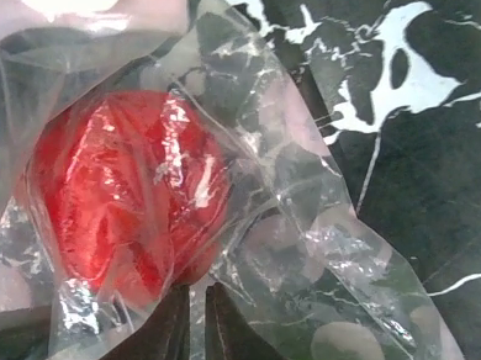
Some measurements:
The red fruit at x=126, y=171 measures 5.3 cm across.
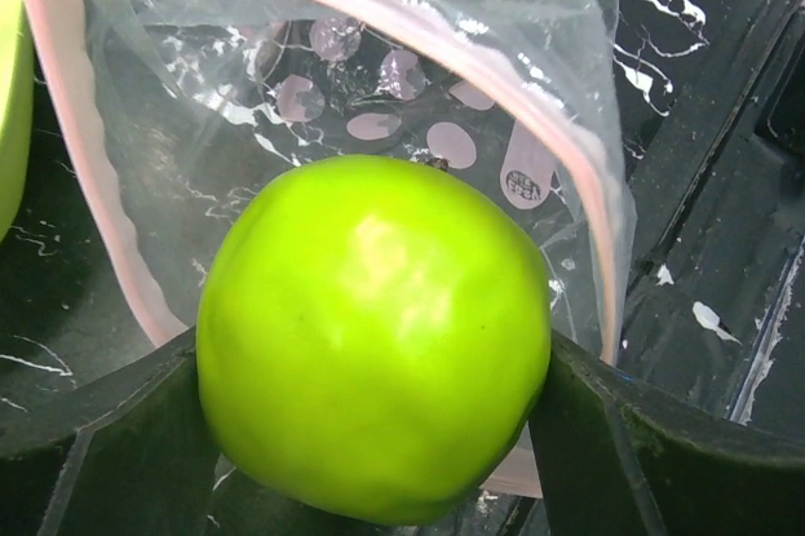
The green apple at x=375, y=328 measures 6.7 cm across.
